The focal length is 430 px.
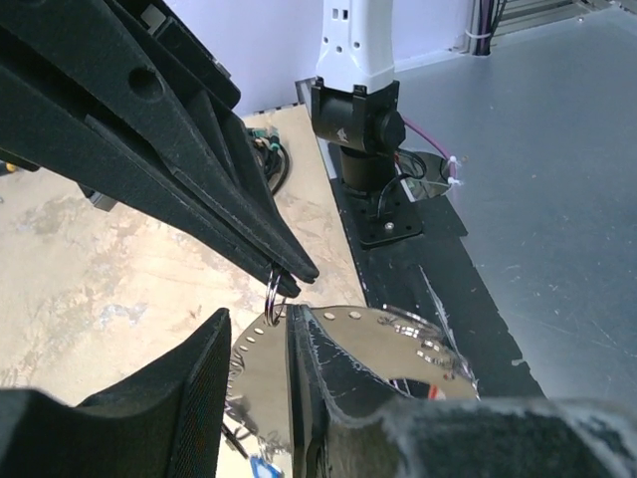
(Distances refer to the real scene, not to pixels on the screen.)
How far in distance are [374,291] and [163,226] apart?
0.29 metres

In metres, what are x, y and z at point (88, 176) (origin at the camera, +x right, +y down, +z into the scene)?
(-0.067, -0.018, 0.119)

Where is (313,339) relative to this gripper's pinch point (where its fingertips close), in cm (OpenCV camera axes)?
(1.8, 0.0, -3.6)

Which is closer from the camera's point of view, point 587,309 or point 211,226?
point 211,226

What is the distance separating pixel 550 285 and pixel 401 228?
152 millimetres

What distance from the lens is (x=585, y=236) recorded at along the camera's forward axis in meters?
0.45

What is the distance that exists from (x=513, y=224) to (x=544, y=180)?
3.23 inches

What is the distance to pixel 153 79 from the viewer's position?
115 millimetres

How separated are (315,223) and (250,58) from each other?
339 millimetres

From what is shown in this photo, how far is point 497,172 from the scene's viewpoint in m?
0.53

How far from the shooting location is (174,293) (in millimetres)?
472

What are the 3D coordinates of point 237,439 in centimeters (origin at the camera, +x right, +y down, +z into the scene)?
(-6.9, 17.0, 35.5)

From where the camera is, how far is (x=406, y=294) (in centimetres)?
43.1

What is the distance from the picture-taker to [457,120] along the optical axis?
1.992ft

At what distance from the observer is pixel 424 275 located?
44.0 cm

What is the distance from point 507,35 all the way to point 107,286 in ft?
2.44

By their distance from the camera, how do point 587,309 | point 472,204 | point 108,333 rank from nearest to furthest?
1. point 587,309
2. point 108,333
3. point 472,204

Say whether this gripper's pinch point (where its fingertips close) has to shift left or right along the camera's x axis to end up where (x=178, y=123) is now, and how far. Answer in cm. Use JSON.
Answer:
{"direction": "left", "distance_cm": 2.1}

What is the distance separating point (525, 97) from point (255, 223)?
0.61 metres

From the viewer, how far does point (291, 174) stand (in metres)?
0.58

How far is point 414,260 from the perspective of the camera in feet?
1.49

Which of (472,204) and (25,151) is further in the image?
(472,204)

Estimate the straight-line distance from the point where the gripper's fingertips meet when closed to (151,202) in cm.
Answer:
5.3

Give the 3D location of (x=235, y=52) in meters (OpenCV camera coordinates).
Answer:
(-0.134, -0.298, 0.675)

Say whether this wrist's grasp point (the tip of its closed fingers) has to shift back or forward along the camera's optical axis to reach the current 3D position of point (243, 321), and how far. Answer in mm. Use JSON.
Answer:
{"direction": "forward", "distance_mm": 289}

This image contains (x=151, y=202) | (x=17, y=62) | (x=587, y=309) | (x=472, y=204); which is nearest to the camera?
(x=17, y=62)
